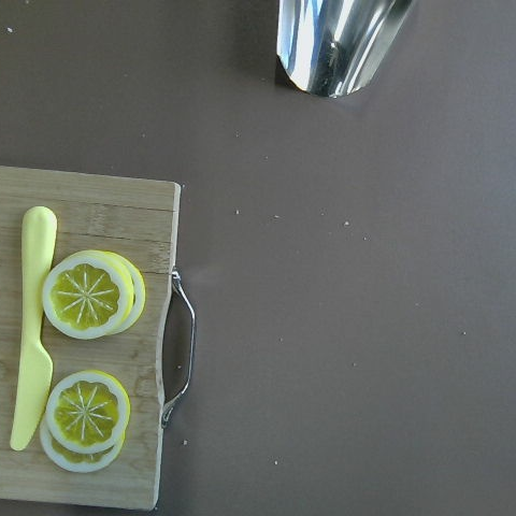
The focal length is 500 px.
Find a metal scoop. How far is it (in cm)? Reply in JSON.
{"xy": [337, 38], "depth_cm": 34.0}
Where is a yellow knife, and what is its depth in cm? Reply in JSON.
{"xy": [34, 323], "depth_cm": 34.1}
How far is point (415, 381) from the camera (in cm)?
37.6
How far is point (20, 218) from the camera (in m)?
0.344
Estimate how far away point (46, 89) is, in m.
0.355
